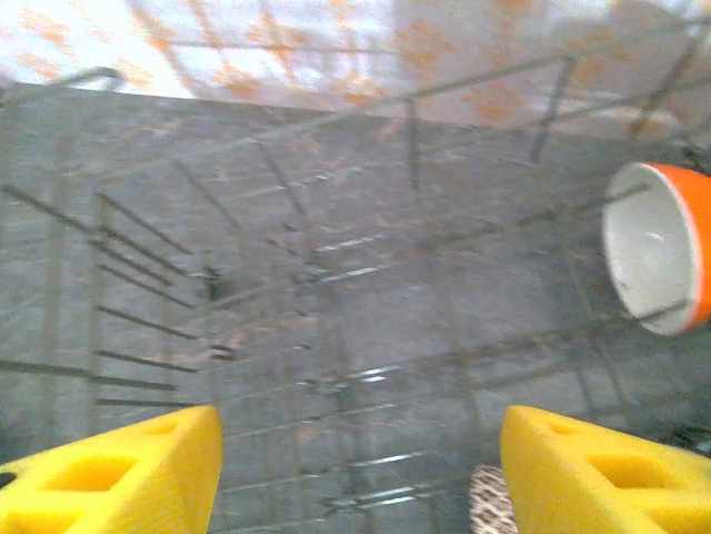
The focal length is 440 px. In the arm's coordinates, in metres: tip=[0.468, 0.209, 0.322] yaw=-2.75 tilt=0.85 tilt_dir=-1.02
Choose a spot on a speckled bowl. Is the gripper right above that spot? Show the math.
Speckled bowl: pixel (488, 504)
Where the gripper would land: (421, 437)
Gap right in the picture ≈ 0.040 m
Gap up in the picture ≈ -0.036 m
Picture right, in the arm's axes = (cos(yaw), sin(yaw)) = (cos(-2.75), sin(-2.75)) = (-0.924, -0.382)
Picture up, in the arm's axes = (-sin(yaw), cos(yaw)) = (0.382, -0.924)
Move = gap right × picture right + gap up × picture up = 0.040 × (-0.924, -0.382) + (-0.036) × (0.382, -0.924) = (-0.051, 0.018) m
New position = tip + move = (0.468, 0.209) + (-0.051, 0.018) = (0.417, 0.227) m
Distance to move = √((-0.051)² + 0.018²) = 0.054 m
Lined up (within 0.02 m)? 0.054 ≥ 0.02, so no
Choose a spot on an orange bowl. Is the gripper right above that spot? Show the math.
Orange bowl: pixel (656, 250)
Where the gripper would land: (421, 437)
Gap right in the picture ≈ 0.181 m
Gap up in the picture ≈ 0.127 m
Picture right, in the arm's axes = (cos(yaw), sin(yaw)) = (cos(-2.75), sin(-2.75)) = (-0.924, -0.382)
Picture up, in the arm's axes = (-sin(yaw), cos(yaw)) = (0.382, -0.924)
Move = gap right × picture right + gap up × picture up = 0.181 × (-0.924, -0.382) + 0.127 × (0.382, -0.924) = (-0.119, -0.186) m
New position = tip + move = (0.468, 0.209) + (-0.119, -0.186) = (0.349, 0.023) m
Distance to move = √((-0.119)² + (-0.186)²) = 0.221 m
Lined up (within 0.02 m)? 0.221 ≥ 0.02, so no
